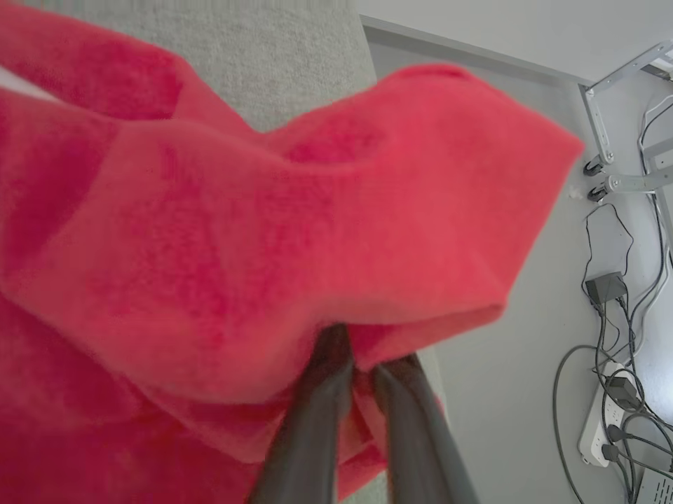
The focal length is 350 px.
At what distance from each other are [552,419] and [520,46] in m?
0.743

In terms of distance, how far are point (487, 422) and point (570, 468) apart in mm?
237

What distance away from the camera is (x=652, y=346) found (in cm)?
76.7

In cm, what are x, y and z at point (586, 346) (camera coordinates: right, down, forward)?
(53.0, 20.2, 70.4)

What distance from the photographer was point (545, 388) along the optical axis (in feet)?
2.100

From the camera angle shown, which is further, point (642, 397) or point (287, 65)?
point (642, 397)

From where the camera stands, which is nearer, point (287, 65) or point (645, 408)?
point (287, 65)

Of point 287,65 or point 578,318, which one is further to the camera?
point 578,318

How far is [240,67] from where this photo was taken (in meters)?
0.187

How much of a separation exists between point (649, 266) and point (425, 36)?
79.5 centimetres

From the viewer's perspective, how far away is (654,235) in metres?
0.863

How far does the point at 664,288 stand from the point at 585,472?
1.737 ft

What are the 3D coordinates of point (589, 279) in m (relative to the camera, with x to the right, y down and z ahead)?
(0.562, 0.062, 0.738)

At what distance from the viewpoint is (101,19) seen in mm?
160

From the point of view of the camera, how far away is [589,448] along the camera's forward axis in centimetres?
64.3

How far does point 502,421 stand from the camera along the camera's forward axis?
0.582m

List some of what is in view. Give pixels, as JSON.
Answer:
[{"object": "shirt", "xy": [186, 266]}]

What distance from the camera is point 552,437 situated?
62.3cm
